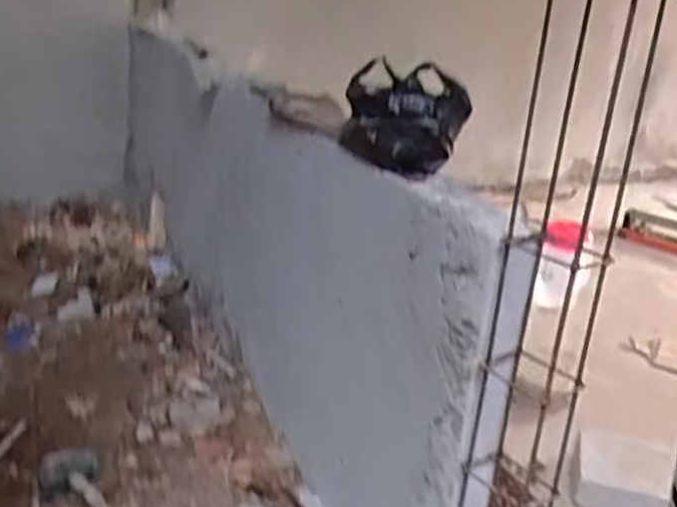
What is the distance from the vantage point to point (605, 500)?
56.39 inches

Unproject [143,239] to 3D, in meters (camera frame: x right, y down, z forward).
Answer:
(-0.647, -0.049, 2.599)

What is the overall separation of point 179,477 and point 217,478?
6.8 cm

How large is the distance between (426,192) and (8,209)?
1.612m

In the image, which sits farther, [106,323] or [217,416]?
[106,323]

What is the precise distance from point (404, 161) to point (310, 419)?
0.627 m

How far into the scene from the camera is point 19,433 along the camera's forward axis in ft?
4.864

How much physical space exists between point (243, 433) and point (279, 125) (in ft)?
2.073

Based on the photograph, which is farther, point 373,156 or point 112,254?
point 112,254

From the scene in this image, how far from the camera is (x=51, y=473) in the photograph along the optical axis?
4.491 feet

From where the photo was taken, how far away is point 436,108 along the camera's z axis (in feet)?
3.691

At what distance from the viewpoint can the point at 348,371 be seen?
1.325 meters

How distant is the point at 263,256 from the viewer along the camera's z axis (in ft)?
6.793

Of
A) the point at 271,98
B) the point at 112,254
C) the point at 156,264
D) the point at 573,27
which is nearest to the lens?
the point at 573,27

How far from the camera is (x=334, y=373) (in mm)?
1400

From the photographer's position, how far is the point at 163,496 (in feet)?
4.455

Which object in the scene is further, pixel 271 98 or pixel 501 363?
pixel 271 98

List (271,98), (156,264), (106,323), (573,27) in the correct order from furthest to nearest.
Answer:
(156,264) > (106,323) > (271,98) > (573,27)

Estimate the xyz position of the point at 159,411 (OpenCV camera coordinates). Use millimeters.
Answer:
(-359, 319, 1595)

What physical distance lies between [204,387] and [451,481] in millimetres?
806

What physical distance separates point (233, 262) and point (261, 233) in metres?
0.117

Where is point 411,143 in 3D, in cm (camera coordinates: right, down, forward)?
(10.9, -16.4, 110.5)

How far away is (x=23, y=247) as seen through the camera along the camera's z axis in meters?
2.334
